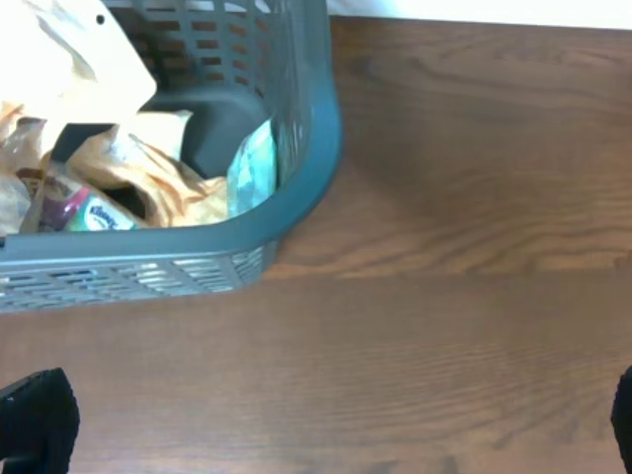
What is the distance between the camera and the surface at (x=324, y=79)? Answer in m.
About 0.266 m.
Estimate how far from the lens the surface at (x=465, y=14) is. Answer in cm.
I'd estimate 62.6 cm.
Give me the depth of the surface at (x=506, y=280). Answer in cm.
About 51.6 cm.
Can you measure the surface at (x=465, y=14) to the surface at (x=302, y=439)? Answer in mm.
Estimated: 563 mm.
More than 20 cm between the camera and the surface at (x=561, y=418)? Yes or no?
yes
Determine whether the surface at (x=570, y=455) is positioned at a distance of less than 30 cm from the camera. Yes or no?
no
